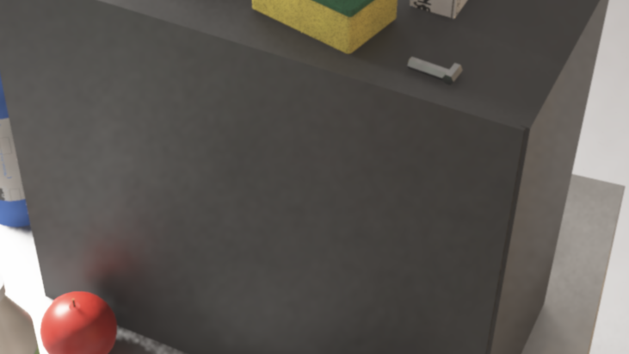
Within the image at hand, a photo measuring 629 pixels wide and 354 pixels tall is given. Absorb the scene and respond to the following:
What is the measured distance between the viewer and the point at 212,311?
1.16 meters

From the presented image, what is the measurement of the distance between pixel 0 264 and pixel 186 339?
9.57 inches

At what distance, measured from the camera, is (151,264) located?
115.7 cm

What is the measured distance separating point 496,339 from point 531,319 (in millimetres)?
200

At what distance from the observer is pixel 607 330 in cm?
225.4

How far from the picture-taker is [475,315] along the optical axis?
99.8 centimetres

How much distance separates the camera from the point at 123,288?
1.20 metres

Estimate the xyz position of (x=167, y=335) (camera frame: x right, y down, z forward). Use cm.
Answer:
(-14.7, 15.9, 122.0)

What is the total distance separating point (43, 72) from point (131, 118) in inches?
3.50

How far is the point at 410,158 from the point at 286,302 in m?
0.24

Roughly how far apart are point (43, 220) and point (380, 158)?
411mm

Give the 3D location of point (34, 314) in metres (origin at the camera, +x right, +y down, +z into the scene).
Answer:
(-0.289, 0.142, 1.260)

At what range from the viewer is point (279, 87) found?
0.94 meters

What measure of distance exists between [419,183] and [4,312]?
14.74 inches

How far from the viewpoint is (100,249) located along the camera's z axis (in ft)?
3.87

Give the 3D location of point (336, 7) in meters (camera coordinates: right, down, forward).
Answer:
(0.016, -0.125, 0.895)

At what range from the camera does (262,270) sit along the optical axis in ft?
3.57

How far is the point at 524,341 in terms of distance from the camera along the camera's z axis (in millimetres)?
1223
